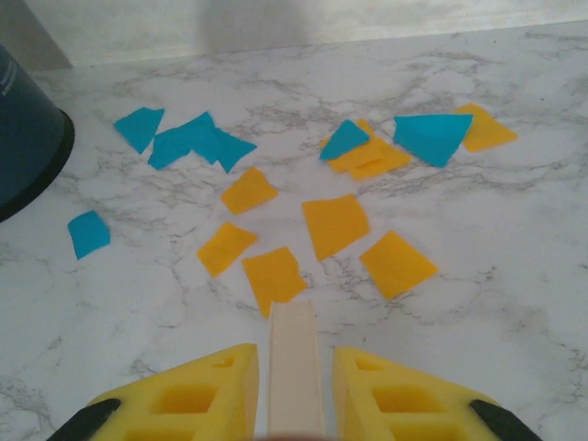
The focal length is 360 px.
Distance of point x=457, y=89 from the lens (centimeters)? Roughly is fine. Roughly 41 centimeters.
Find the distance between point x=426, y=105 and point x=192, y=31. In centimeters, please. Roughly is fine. About 34 centimeters apart.
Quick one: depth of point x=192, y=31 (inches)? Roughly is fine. 20 inches or so.
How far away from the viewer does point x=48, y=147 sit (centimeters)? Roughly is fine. Roughly 43 centimeters from the viewpoint.
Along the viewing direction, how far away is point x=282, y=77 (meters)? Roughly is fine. The camera is 0.48 meters from point x=282, y=77.
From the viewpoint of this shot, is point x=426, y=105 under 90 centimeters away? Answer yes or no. Yes
